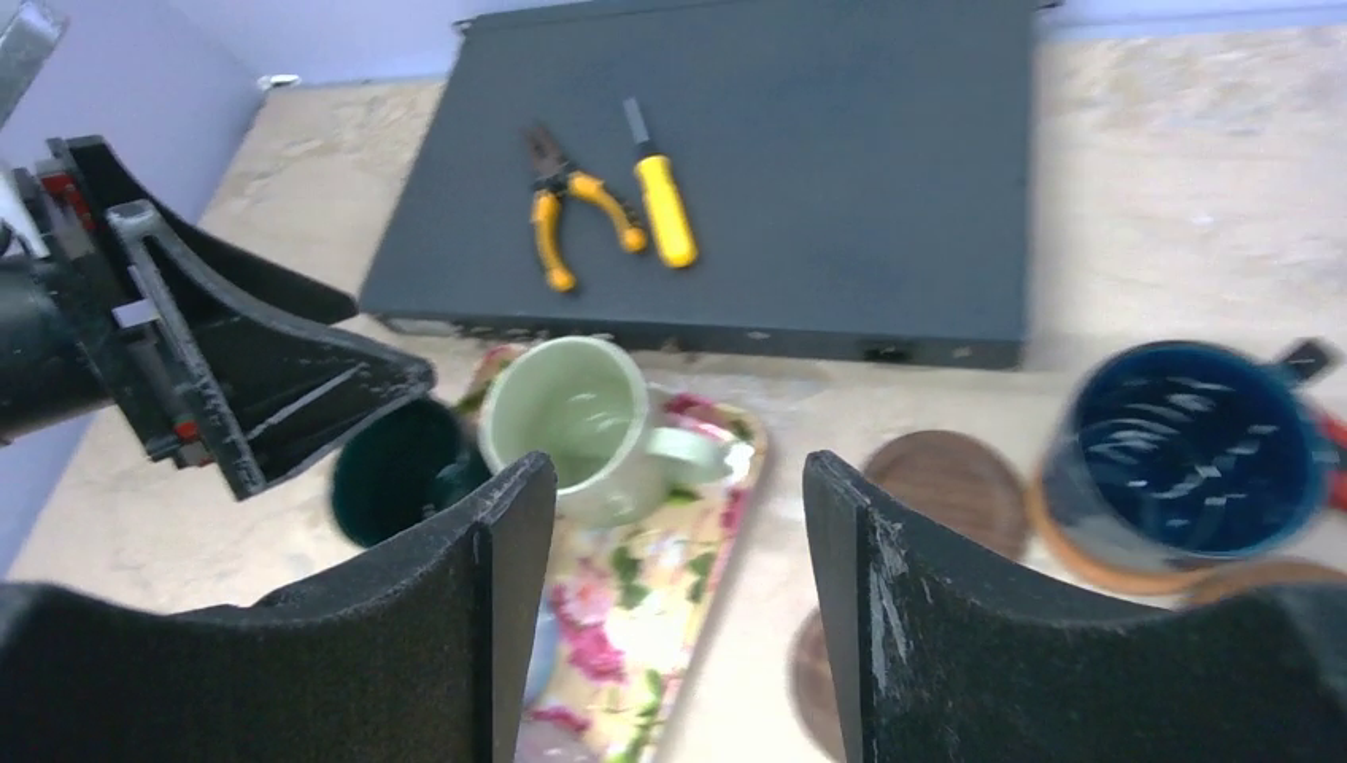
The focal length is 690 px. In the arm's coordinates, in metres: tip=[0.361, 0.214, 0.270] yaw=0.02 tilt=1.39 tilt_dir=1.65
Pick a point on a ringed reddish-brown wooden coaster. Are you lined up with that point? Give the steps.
Ringed reddish-brown wooden coaster: at (937, 468)
Where the gripper would land if it went straight down: (828, 633)
Gap right in the picture: about 0.068 m
Gap up in the picture: about 0.082 m
Picture right, in the arm's axes = (cos(yaw), sin(yaw)) = (cos(0.02), sin(0.02)) = (1.000, 0.020)
Picture up, in the arm's axes = (-sin(yaw), cos(yaw)) = (-0.020, 1.000)
Move = gap right * picture right + gap up * picture up = 0.068 * (1.000, 0.020) + 0.082 * (-0.020, 1.000) = (0.066, 0.083) m
New position = tip + move = (0.361, 0.214) + (0.066, 0.083) = (0.427, 0.297) m
Length of the move = sqrt(0.066^2 + 0.083^2) = 0.106 m
Lined up (within 0.02 m)? 0.106 >= 0.02, so no
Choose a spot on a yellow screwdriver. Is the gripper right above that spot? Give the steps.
Yellow screwdriver: at (666, 213)
Where the gripper would land if it went straight down: (828, 633)
Gap right in the picture: about -0.067 m
Gap up in the picture: about 0.239 m
Picture right, in the arm's axes = (cos(yaw), sin(yaw)) = (cos(0.02), sin(0.02)) = (1.000, 0.020)
Picture up, in the arm's axes = (-sin(yaw), cos(yaw)) = (-0.020, 1.000)
Move = gap right * picture right + gap up * picture up = -0.067 * (1.000, 0.020) + 0.239 * (-0.020, 1.000) = (-0.072, 0.238) m
New position = tip + move = (0.361, 0.214) + (-0.072, 0.238) = (0.289, 0.452) m
Length of the move = sqrt((-0.072)^2 + 0.238^2) = 0.249 m
Lined up (within 0.02 m)? 0.249 >= 0.02, so no
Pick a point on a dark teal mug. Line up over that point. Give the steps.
Dark teal mug: at (409, 469)
Where the gripper would land if it went straight down: (828, 633)
Gap right in the picture: about -0.239 m
Gap up in the picture: about 0.099 m
Picture right, in the arm's axes = (cos(yaw), sin(yaw)) = (cos(0.02), sin(0.02)) = (1.000, 0.020)
Picture up, in the arm's axes = (-sin(yaw), cos(yaw)) = (-0.020, 1.000)
Move = gap right * picture right + gap up * picture up = -0.239 * (1.000, 0.020) + 0.099 * (-0.020, 1.000) = (-0.241, 0.094) m
New position = tip + move = (0.361, 0.214) + (-0.241, 0.094) = (0.120, 0.308) m
Length of the move = sqrt((-0.241)^2 + 0.094^2) = 0.259 m
Lined up already (within 0.02 m)? 0.259 >= 0.02, so no
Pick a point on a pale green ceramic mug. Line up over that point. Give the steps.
Pale green ceramic mug: at (567, 406)
Where the gripper would land if it went straight down: (828, 633)
Gap right in the picture: about -0.131 m
Gap up in the picture: about 0.124 m
Picture right, in the arm's axes = (cos(yaw), sin(yaw)) = (cos(0.02), sin(0.02)) = (1.000, 0.020)
Picture up, in the arm's axes = (-sin(yaw), cos(yaw)) = (-0.020, 1.000)
Move = gap right * picture right + gap up * picture up = -0.131 * (1.000, 0.020) + 0.124 * (-0.020, 1.000) = (-0.133, 0.121) m
New position = tip + move = (0.361, 0.214) + (-0.133, 0.121) = (0.228, 0.335) m
Length of the move = sqrt((-0.133)^2 + 0.121^2) = 0.180 m
Lined up already (within 0.02 m)? 0.180 >= 0.02, so no
